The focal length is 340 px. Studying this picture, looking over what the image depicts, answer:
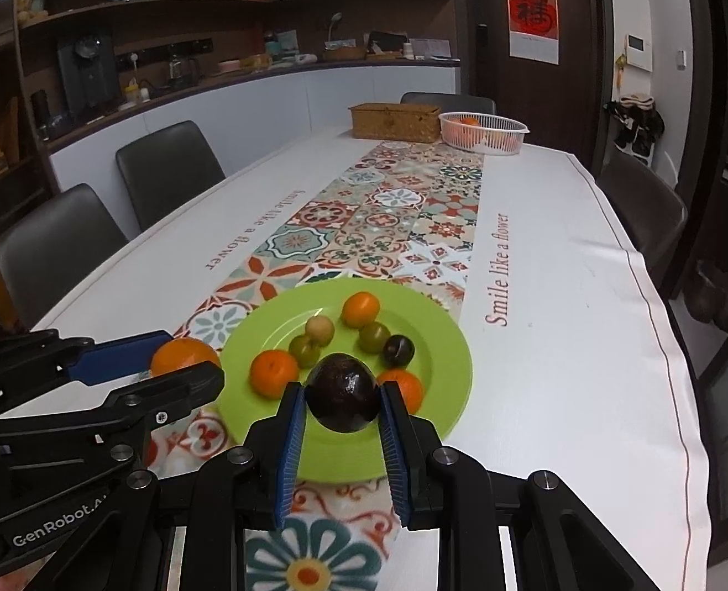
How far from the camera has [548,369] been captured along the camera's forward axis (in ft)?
0.93

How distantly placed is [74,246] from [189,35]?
144.3cm

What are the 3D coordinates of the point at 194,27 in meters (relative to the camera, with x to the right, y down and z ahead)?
(-0.905, -1.502, 1.275)

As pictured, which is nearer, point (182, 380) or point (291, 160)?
point (182, 380)

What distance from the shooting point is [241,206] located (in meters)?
0.60

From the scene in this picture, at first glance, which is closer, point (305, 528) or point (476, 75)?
point (305, 528)

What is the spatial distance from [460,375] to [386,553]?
149mm

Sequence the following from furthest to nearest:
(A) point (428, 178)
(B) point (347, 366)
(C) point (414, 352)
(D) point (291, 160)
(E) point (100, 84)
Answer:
(E) point (100, 84), (D) point (291, 160), (A) point (428, 178), (C) point (414, 352), (B) point (347, 366)

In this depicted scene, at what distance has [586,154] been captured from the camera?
5.927 feet

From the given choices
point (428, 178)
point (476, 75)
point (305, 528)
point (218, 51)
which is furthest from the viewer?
point (476, 75)

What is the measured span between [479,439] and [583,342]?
0.17 m

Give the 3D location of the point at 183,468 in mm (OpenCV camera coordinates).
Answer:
(-143, 140, 220)

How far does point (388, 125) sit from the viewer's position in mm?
906

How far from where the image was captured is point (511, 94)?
70.92 inches

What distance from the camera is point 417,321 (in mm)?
322

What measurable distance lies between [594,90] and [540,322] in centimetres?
223.4

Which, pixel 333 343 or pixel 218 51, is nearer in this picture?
pixel 333 343

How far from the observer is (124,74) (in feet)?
3.35

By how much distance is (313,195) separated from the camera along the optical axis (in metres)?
0.62

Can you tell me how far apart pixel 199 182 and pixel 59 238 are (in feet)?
1.82

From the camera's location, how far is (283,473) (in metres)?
0.07

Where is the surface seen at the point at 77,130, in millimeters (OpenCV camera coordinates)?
(-866, -518, 669)

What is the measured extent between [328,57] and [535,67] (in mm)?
1334
